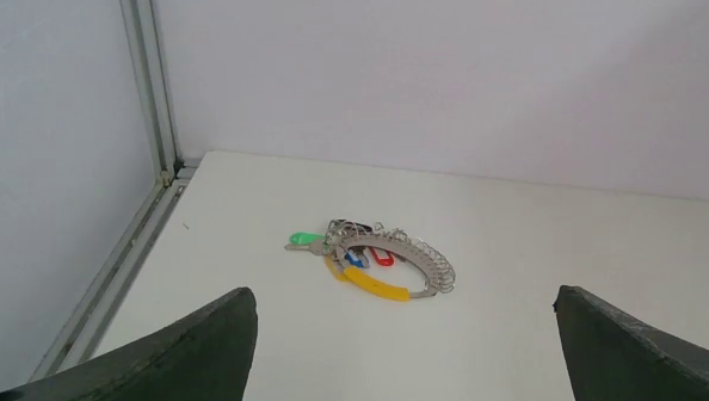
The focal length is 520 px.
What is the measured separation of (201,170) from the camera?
0.75 meters

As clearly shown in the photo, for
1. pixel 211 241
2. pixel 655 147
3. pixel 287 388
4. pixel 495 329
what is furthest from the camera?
pixel 655 147

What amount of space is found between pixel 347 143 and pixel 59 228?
38.0 cm

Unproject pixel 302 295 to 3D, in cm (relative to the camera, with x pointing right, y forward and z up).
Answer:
(-5.5, 56.5, -10.4)

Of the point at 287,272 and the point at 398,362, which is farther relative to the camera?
the point at 287,272

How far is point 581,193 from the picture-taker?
77.0 cm

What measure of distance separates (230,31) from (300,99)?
119mm

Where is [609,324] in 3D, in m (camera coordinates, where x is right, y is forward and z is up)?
(0.056, 0.105, -0.027)

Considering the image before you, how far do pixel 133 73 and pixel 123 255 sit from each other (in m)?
0.23

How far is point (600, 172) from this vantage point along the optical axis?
30.28 inches

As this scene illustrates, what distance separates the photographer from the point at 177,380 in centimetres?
10.0

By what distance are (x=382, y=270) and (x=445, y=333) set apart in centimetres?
11.4

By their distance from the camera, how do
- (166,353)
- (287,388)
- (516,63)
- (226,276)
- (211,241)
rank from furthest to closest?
(516,63)
(211,241)
(226,276)
(287,388)
(166,353)

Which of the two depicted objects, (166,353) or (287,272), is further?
(287,272)

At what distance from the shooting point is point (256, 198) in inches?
27.68

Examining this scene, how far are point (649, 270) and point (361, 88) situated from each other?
45.8 cm

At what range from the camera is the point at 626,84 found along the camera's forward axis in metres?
0.69

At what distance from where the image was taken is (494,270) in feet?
2.03

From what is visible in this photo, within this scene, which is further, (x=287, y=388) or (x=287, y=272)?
(x=287, y=272)

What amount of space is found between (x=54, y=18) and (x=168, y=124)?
0.808ft

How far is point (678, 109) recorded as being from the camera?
70.1 cm

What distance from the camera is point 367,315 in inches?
21.50

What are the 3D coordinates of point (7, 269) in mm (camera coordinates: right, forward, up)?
(-297, 474, -60)
